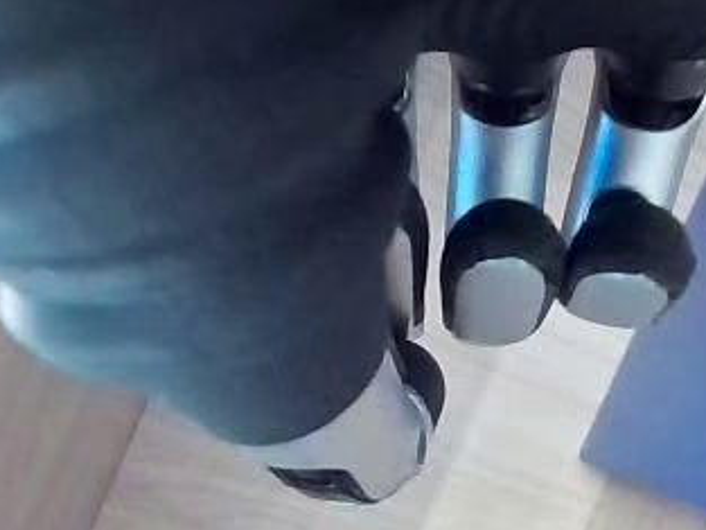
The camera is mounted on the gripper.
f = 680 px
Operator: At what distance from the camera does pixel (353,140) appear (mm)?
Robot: 54 millimetres
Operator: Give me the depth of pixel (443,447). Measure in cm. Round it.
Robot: 50 centimetres
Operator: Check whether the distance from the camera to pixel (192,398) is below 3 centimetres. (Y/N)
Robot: N
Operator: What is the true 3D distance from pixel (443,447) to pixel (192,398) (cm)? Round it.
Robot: 46 centimetres
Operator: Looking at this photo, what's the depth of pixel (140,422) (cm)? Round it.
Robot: 48 centimetres
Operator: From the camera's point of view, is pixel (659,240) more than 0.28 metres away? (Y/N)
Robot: N
